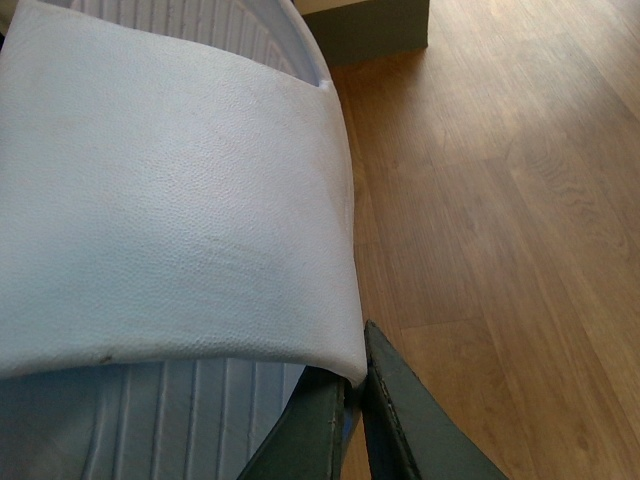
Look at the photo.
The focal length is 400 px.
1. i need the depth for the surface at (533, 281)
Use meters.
0.533 m
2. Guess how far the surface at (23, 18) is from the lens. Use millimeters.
89 mm
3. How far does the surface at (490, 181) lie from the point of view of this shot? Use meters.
0.618 m
